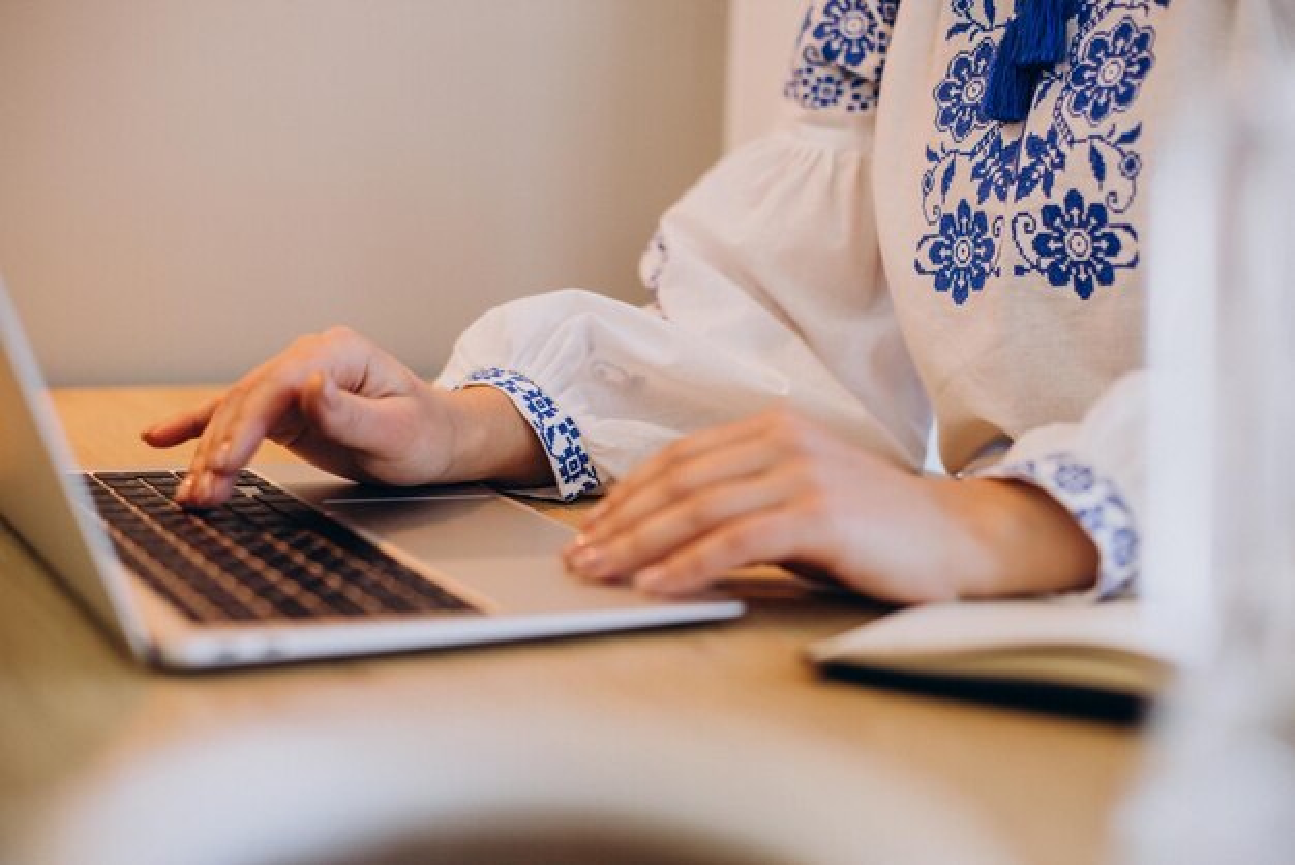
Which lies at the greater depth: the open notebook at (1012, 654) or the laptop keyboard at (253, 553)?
The laptop keyboard, I'd say.
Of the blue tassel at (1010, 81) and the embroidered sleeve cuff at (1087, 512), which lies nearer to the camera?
The embroidered sleeve cuff is closest.
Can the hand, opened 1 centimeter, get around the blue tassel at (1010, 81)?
No.
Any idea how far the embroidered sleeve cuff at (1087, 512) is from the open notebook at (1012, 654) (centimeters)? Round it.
About 11 centimeters apart.
